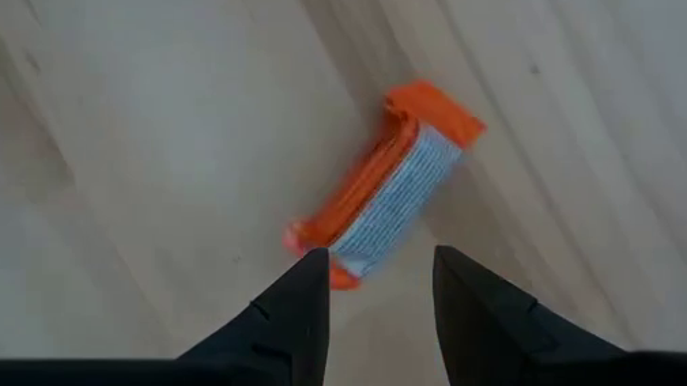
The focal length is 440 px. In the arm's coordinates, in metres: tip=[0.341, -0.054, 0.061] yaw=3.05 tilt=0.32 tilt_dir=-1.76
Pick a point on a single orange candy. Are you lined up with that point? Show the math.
Single orange candy: pixel (393, 195)
Where the gripper would land: (353, 233)
Gap right in the picture ≈ 0.015 m
Gap up in the picture ≈ 0.013 m
Picture right, in the arm's axes = (cos(yaw), sin(yaw)) = (cos(3.05), sin(3.05)) = (-0.996, 0.091)
Picture up, in the arm's axes = (-sin(yaw), cos(yaw)) = (-0.091, -0.996)
Move = gap right × picture right + gap up × picture up = 0.015 × (-0.996, 0.091) + 0.013 × (-0.091, -0.996) = (-0.016, -0.012) m
Goal = tip + move = (0.341, -0.054) + (-0.016, -0.012) = (0.325, -0.066) m
Distance to move = √((-0.016)² + (-0.012)²) = 0.02000 m
Lined up (within 0.02 m)? 0.02000 ≥ 0.02, so no
